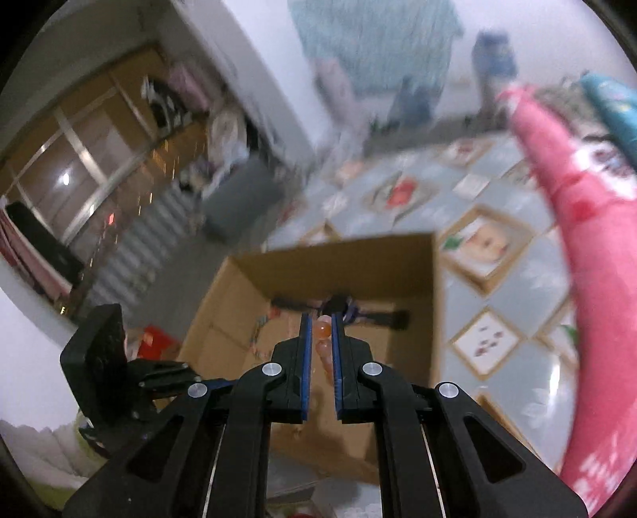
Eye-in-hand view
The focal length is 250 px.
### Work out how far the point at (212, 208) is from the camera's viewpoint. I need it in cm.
around 147.5 cm

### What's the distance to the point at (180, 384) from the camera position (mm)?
around 182 mm

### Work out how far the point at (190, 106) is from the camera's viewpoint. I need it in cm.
around 172.3 cm

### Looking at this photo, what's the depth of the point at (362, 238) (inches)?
around 10.4 in

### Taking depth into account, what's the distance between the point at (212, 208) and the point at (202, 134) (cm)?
around 145.3 cm

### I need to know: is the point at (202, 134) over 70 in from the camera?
yes

